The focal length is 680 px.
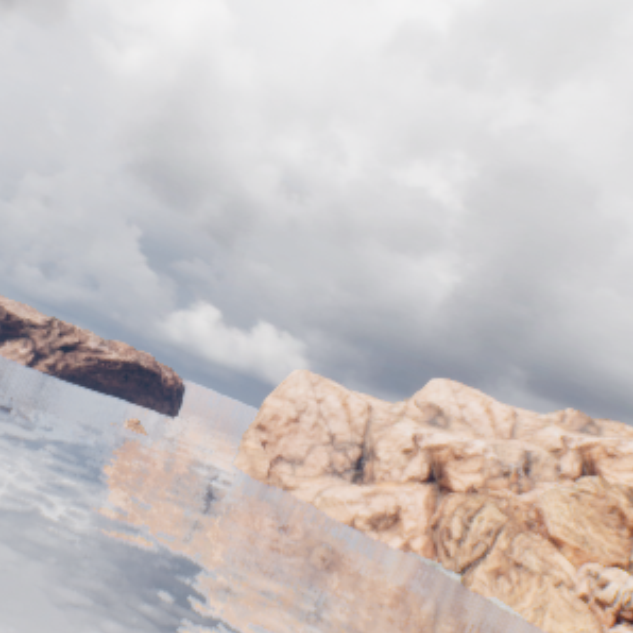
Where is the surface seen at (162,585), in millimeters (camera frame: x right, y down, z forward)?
(-15603, 25971, 66027)

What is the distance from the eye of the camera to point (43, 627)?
47.0 meters

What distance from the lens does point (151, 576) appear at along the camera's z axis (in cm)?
6683

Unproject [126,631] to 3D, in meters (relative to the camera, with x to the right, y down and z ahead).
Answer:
(-15.30, 24.48, 52.73)

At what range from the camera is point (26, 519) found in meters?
65.6

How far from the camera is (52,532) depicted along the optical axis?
65.6m

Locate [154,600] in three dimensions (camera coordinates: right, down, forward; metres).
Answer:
(-15.27, 25.49, 61.36)

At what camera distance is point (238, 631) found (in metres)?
63.8

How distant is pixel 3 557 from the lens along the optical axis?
5472cm

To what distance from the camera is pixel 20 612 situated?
155 ft

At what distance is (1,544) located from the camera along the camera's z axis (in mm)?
56933

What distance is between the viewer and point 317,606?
272 ft
